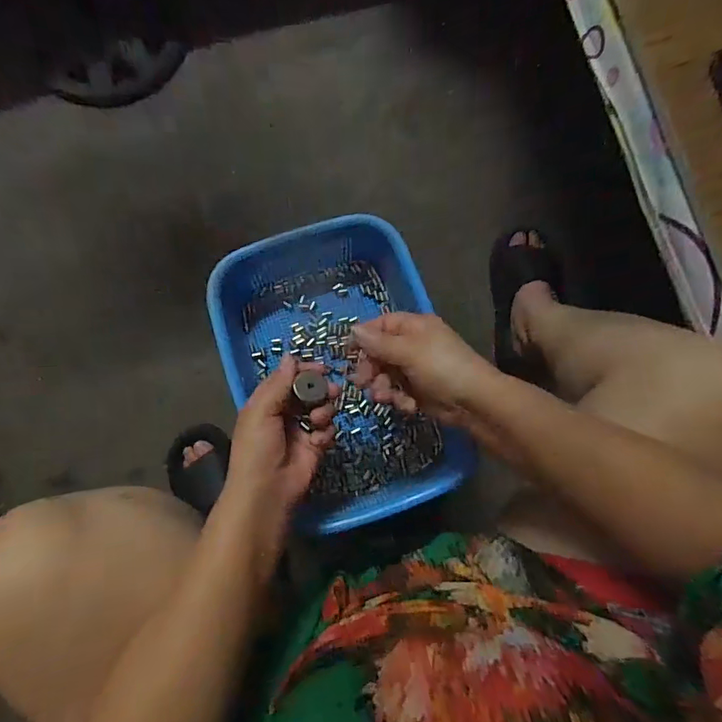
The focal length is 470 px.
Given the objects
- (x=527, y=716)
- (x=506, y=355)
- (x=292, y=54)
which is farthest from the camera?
(x=292, y=54)

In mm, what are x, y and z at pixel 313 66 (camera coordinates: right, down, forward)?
(-93, -569, 923)

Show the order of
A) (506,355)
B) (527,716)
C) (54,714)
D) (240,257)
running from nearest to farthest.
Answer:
(527,716) < (54,714) < (240,257) < (506,355)

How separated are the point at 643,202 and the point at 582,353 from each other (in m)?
0.159

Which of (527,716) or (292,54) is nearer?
(527,716)

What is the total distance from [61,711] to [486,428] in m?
0.371

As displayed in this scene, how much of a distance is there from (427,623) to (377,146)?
0.853 metres

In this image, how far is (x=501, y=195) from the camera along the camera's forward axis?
82.2cm

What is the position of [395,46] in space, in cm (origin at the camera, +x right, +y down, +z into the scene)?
(6.1, -56.8, 87.1)

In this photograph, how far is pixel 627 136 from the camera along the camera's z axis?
1.584ft

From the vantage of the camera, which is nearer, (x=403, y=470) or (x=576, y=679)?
(x=576, y=679)

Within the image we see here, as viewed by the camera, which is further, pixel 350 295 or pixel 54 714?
pixel 350 295

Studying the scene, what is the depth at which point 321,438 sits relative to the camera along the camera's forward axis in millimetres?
392

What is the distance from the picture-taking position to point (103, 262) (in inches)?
32.67

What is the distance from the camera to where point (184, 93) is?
2.927 feet

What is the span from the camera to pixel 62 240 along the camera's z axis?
79.8 cm

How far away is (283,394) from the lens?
376 millimetres

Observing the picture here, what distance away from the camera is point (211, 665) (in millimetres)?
322

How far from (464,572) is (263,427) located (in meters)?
0.237

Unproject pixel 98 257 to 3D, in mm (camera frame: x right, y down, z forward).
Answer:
(-468, -183, 826)

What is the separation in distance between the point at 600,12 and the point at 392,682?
2.073ft

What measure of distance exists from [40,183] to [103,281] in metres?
0.185

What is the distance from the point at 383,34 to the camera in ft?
2.881
